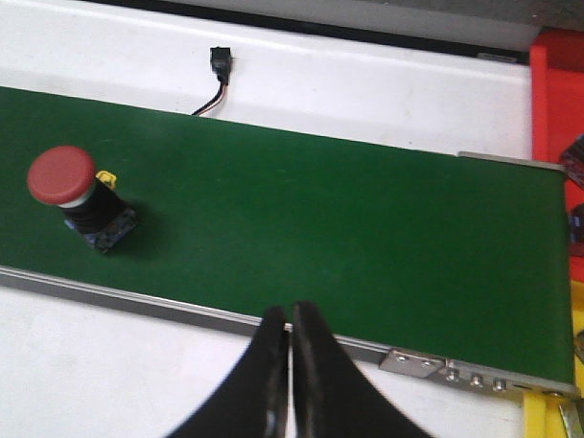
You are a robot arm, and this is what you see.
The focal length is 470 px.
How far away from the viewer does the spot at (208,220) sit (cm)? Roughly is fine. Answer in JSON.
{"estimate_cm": 33}
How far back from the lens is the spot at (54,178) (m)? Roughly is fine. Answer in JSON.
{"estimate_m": 0.26}
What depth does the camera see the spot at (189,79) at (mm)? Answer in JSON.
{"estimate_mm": 479}
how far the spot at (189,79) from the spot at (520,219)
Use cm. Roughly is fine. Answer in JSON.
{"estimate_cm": 33}
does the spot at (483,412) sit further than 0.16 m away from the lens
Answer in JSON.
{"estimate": true}
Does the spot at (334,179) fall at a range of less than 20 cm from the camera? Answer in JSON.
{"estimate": false}
